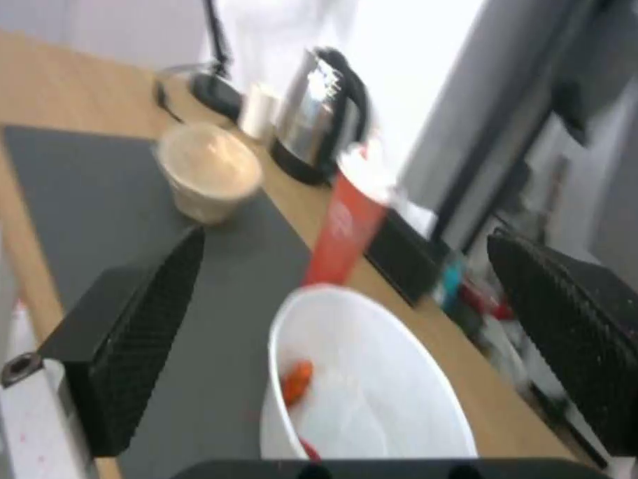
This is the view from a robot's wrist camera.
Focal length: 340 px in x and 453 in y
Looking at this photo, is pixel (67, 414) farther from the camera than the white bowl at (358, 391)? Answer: no
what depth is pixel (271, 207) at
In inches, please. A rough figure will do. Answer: The depth is 27 in.
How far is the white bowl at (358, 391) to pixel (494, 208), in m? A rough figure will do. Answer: 1.03 m or so.
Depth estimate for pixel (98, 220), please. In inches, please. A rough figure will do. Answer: 17 in.
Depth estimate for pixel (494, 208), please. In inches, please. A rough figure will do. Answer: 49 in.
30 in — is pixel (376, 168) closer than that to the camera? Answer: yes
